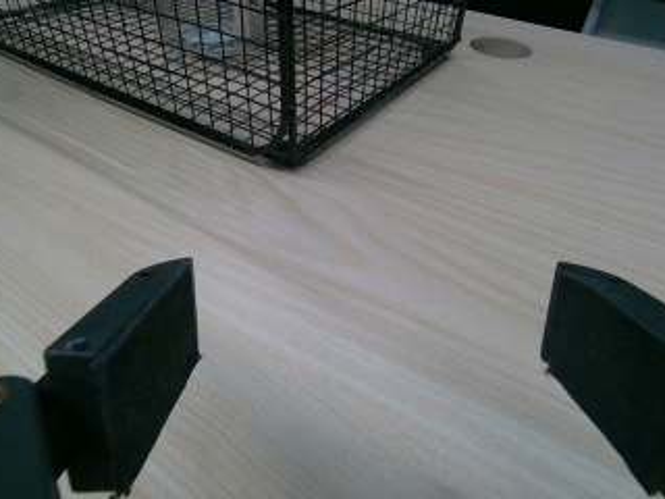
- the spot at (416, 202) rearward offset from the spot at (190, 418): 8.0 cm
- the spot at (468, 364) → the spot at (223, 206) length: 12.2 cm
- the spot at (134, 208) observed depth: 19.9 cm
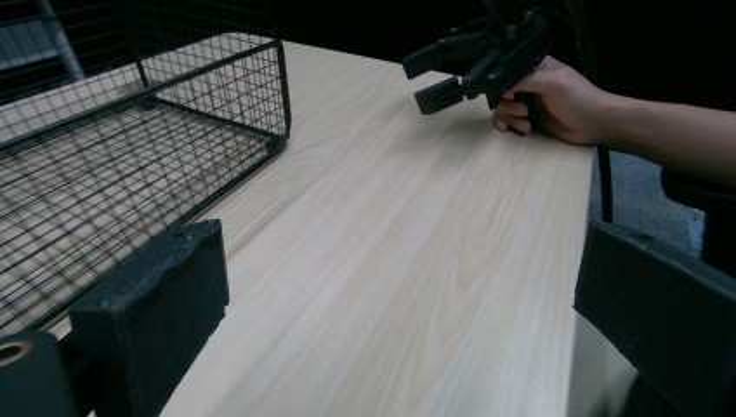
- the spot at (398, 235) rearward offset from the spot at (407, 372): 8.0 cm
- the spot at (445, 294) → the spot at (407, 372) length: 5.9 cm
- the spot at (445, 294) observed depth: 24.0 cm
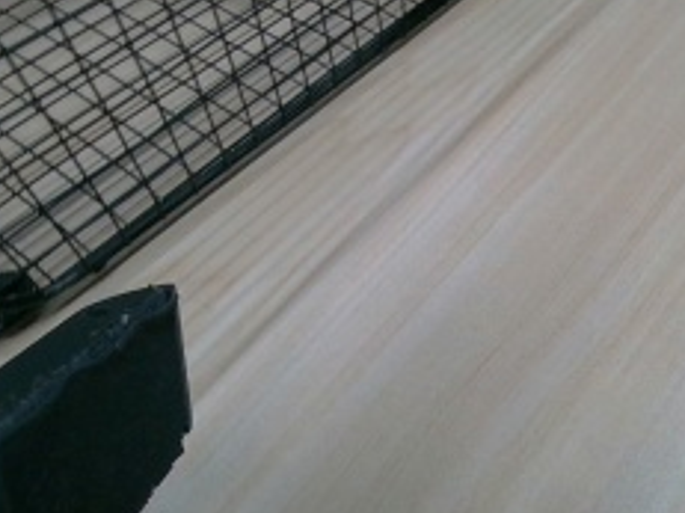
- the spot at (220, 72) rearward offset from the spot at (642, 271): 7.2 cm
- the spot at (642, 271) → the spot at (363, 487) length: 10.2 cm
- the spot at (128, 164) observed depth: 23.4 cm
